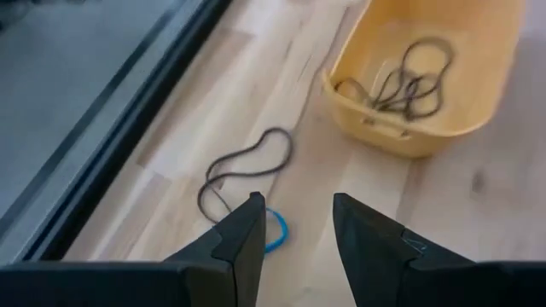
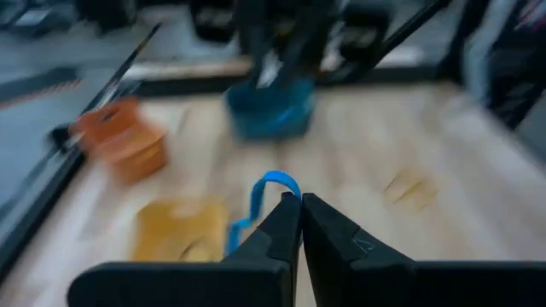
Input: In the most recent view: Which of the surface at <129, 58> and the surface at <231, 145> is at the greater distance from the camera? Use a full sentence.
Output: Ranking the surface at <129, 58> and the surface at <231, 145> by depth, the farther comes out as the surface at <129, 58>.
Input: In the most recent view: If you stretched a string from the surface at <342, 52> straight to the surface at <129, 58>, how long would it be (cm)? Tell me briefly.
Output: Straight-line distance, the surface at <342, 52> to the surface at <129, 58>: 317.4cm.
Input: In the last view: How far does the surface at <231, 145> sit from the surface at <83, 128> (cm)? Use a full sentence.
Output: distance from the surface at <83, 128> to the surface at <231, 145> is roughly 23.7cm
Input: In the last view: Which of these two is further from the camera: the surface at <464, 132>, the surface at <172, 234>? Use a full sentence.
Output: Comparing the surface at <464, 132> with the surface at <172, 234>, the object at greater depth is the surface at <464, 132>.
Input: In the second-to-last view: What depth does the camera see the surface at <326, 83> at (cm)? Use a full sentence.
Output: The range from the camera to the surface at <326, 83> is 18.0cm.
